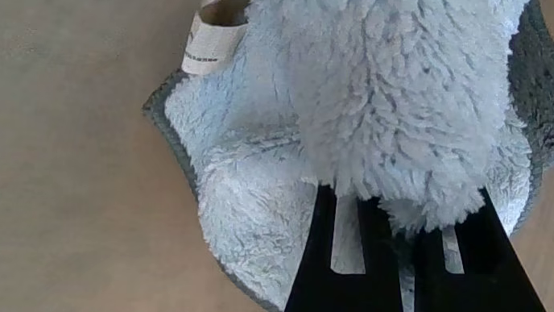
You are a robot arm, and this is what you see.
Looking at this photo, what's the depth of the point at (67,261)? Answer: Around 0.190 meters.
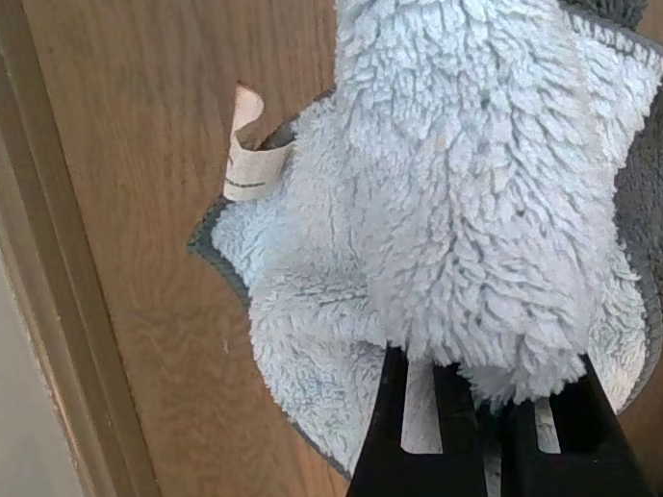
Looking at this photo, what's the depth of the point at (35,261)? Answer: Around 0.457 meters.
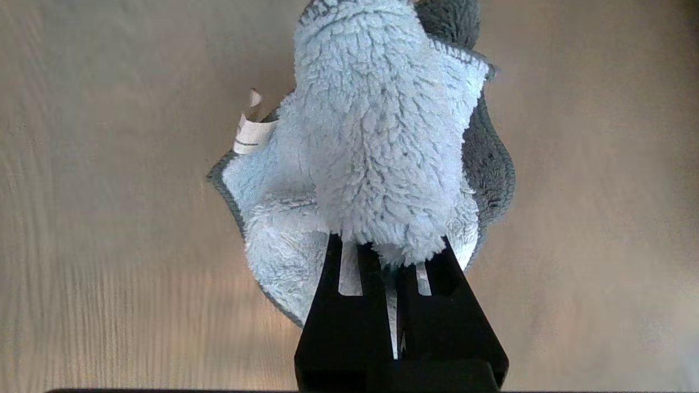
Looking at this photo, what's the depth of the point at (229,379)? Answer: Around 0.269 meters.
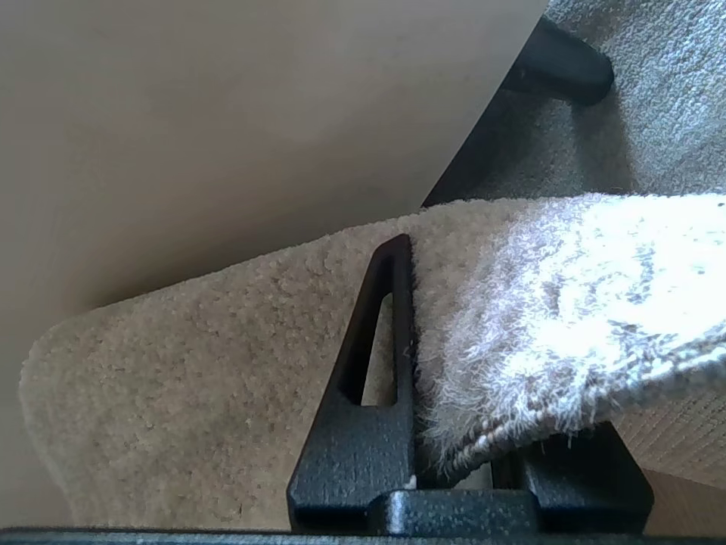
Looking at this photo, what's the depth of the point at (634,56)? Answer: Around 0.291 meters.
